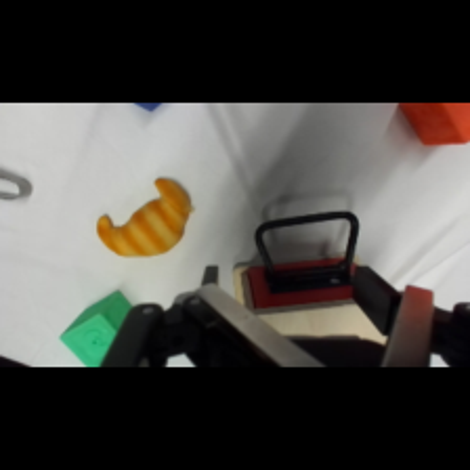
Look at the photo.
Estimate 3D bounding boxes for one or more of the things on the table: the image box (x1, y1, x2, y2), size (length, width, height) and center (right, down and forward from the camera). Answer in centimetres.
1. toy croissant: [97, 178, 193, 256]; [10.9, 6.6, 2.7]; [-9.6, -1.1, 28.3] cm

